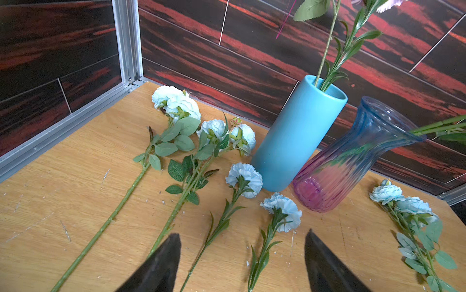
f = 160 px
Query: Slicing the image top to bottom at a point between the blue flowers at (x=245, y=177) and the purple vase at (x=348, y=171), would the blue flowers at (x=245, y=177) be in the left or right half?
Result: left
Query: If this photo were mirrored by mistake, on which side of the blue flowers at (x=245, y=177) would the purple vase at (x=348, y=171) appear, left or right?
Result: left
